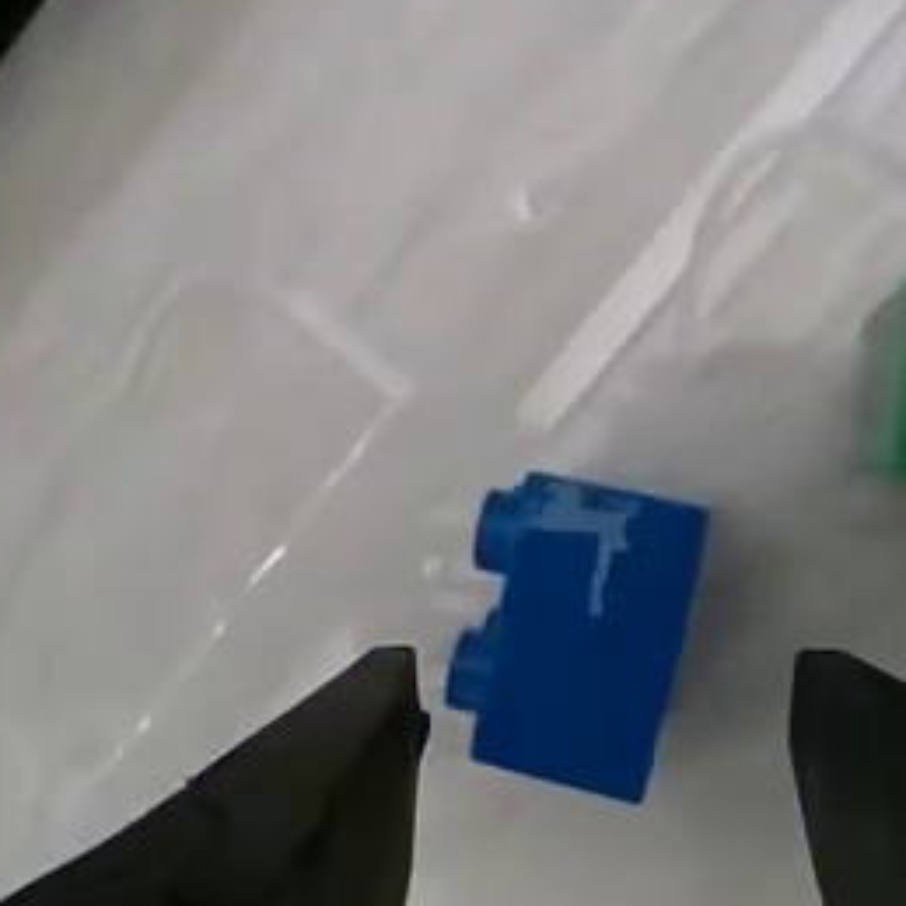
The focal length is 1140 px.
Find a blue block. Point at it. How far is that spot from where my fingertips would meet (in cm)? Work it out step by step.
Where the fingertips would meet: pixel (573, 709), depth ≈ 11.0 cm
Blue block: pixel (564, 669), depth ≈ 12.1 cm
Ahead = object depth - fingertip depth = 12.1 - 11.0 = 1.1 cm
Right of the fingertips ≈ 0.0 cm
Down from the fingertips ≈ -0.2 cm
Total distance = √(ahead² + right² + down²) = √(1.1² + 0.0² + (-0.2)²) = 1.1 cm
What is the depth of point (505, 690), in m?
0.122
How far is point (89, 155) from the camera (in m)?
0.161
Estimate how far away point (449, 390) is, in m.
0.153
